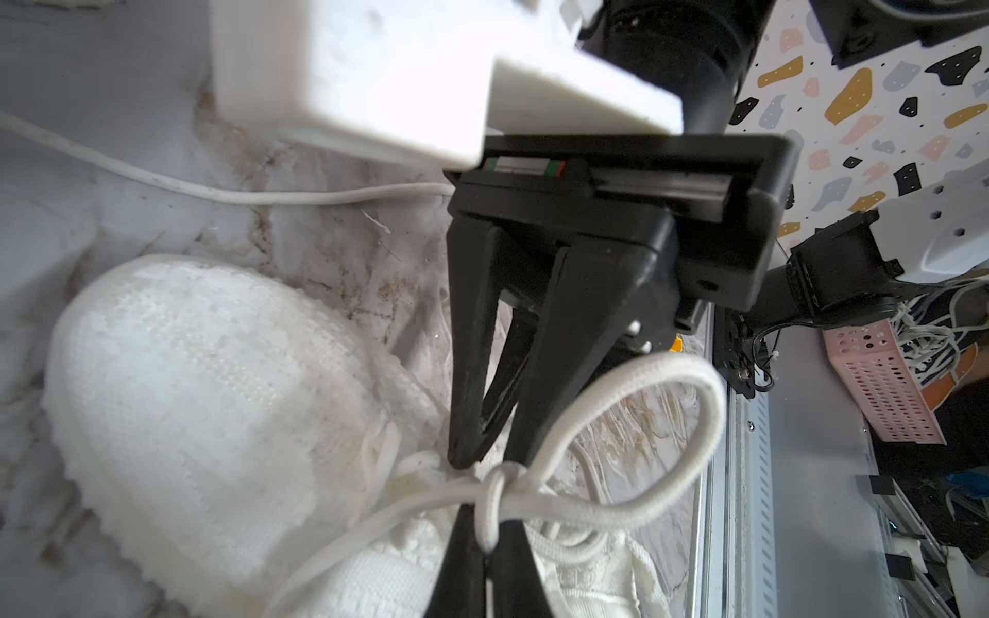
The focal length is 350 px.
(1) Quick one: fingertip distance to the shoe?
Solution: ~76 mm
(2) Quick one: fingertip distance to the small knot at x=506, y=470?
Solution: ~22 mm
